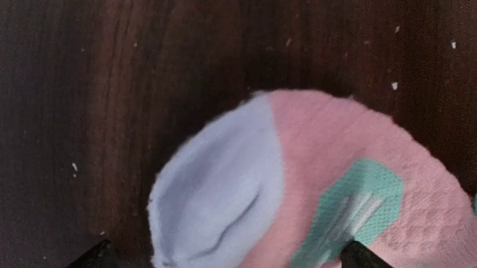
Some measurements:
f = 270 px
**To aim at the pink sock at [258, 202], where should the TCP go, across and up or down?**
right 8 mm, up 32 mm

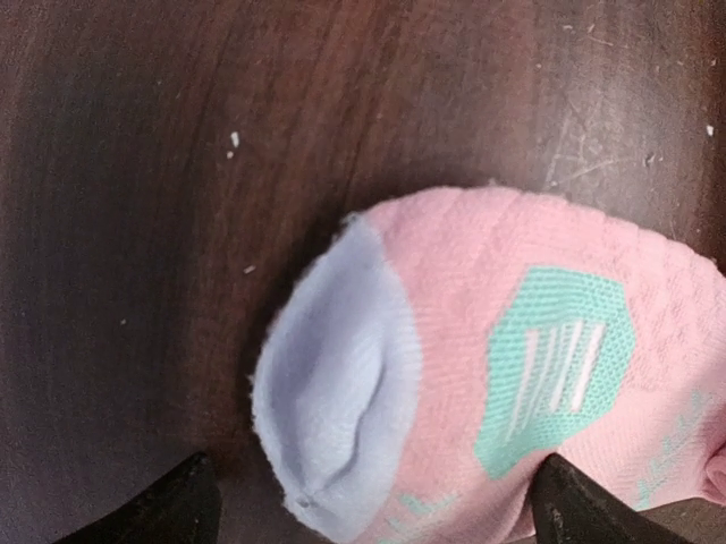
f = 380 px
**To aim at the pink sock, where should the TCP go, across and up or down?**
right 18 mm, up 50 mm

